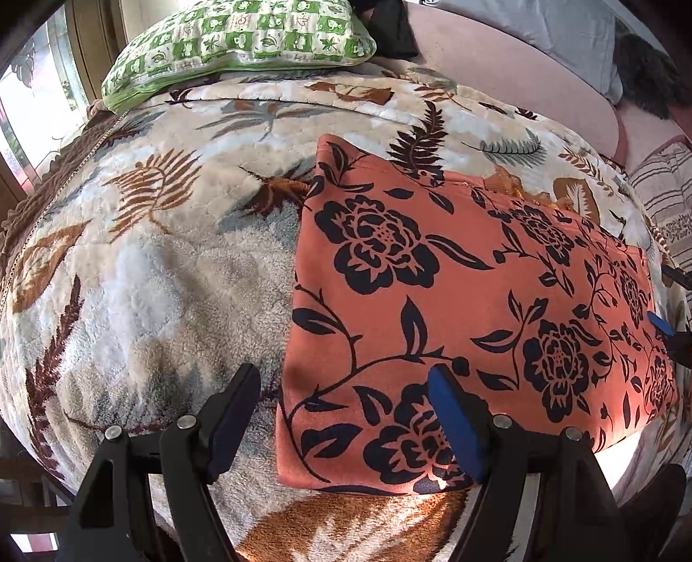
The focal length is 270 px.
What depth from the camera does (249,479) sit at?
11.0 cm

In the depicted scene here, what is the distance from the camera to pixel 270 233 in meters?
0.192

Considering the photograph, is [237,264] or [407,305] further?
[237,264]

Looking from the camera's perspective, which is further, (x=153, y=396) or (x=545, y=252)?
(x=545, y=252)

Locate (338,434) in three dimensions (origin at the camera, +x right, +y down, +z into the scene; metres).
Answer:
(-0.003, 0.071, 0.111)

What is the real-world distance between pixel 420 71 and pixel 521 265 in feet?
1.517

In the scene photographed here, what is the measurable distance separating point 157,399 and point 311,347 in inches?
3.85

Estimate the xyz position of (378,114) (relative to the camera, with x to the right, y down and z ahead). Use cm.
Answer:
(4.3, -21.8, 30.5)

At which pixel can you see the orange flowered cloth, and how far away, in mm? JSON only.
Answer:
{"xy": [432, 302], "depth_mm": 150}

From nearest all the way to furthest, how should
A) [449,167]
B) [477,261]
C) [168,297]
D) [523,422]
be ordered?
[523,422] < [168,297] < [477,261] < [449,167]

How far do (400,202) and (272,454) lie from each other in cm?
18.4

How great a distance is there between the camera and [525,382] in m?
0.127

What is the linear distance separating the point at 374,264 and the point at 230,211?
12.5 cm

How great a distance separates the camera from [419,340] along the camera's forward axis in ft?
0.449

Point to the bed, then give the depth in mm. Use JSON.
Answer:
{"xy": [135, 275], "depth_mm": 145}

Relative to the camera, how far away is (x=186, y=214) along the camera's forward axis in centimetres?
18.9

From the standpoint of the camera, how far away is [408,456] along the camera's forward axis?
108 millimetres

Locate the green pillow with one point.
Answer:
(241, 36)

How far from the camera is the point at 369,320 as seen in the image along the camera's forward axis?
13.9 cm

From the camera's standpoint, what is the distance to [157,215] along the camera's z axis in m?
0.177
